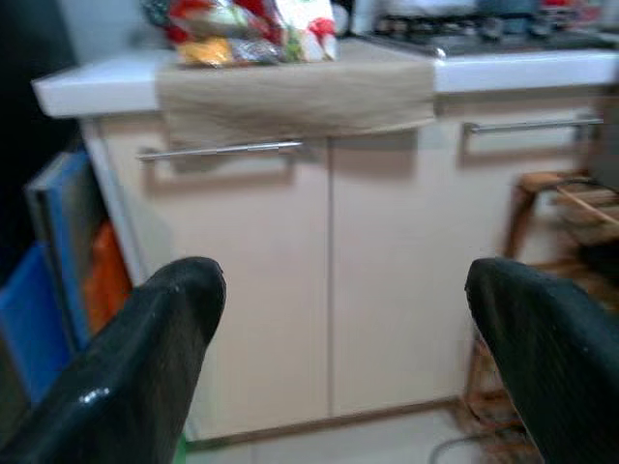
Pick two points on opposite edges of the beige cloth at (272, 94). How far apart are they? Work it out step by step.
True size ≈ 33.9 cm
Edges: (161, 105), (434, 80)
Size in the image = √((434 − 161)² + (105 − 80)²) = 274 px
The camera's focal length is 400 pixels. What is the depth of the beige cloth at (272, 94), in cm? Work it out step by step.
Depth = focal length × true size / size in the image = 400 × 33.9 / 274 = 49.5 cm
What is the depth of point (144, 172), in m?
0.515
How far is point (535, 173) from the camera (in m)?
0.600
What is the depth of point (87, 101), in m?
0.454
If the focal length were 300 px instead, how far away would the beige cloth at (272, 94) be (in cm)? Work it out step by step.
Depth = focal length × true size / size in the image = 300 × 33.9 / 274 = 37.1 cm
